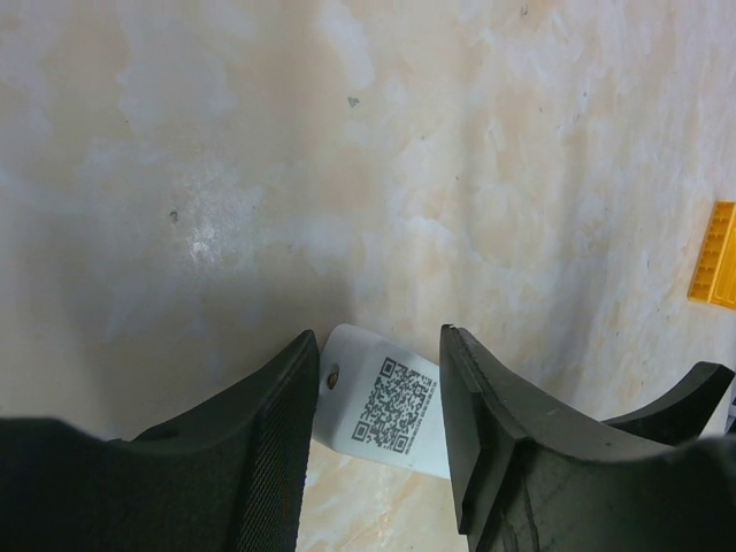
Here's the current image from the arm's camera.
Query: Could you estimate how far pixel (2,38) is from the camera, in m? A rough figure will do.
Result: 0.09 m
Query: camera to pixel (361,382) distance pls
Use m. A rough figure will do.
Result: 0.14 m
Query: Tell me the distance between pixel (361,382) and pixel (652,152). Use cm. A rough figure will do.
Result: 28 cm
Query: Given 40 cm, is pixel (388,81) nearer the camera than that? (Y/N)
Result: Y
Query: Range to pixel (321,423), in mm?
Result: 143 mm
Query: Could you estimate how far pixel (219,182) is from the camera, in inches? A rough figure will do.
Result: 5 in
